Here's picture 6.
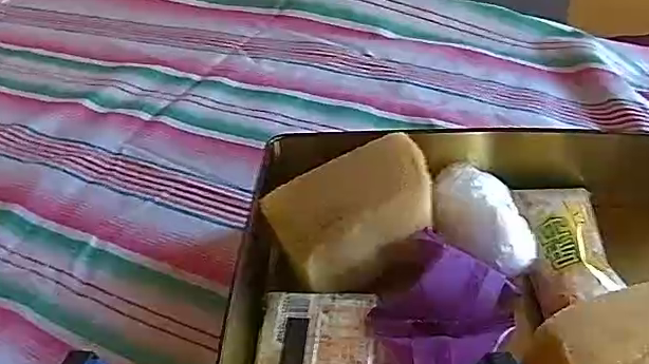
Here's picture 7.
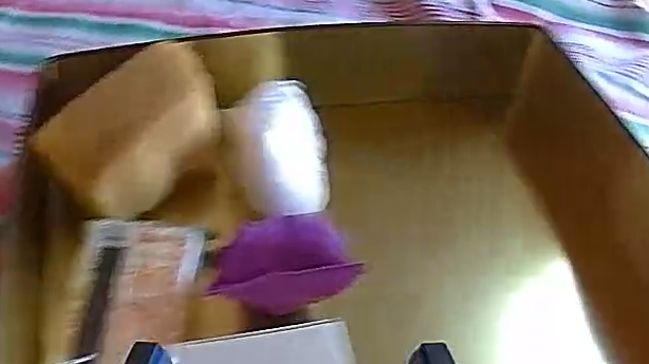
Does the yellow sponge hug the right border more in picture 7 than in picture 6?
no
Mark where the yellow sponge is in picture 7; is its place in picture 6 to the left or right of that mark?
right
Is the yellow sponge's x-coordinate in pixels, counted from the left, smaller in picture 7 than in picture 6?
yes
